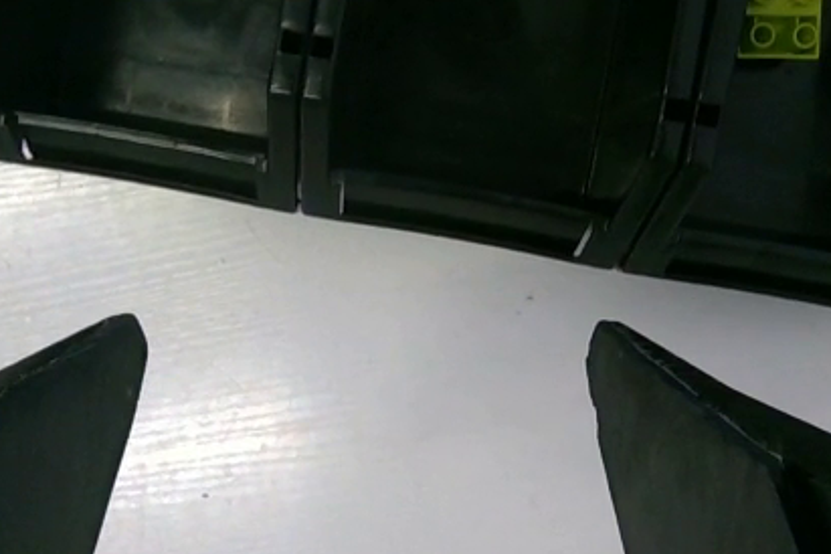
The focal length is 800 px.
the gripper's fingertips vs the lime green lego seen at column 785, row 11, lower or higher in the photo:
lower
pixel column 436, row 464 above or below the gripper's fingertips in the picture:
below
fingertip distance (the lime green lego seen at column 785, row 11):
236 mm
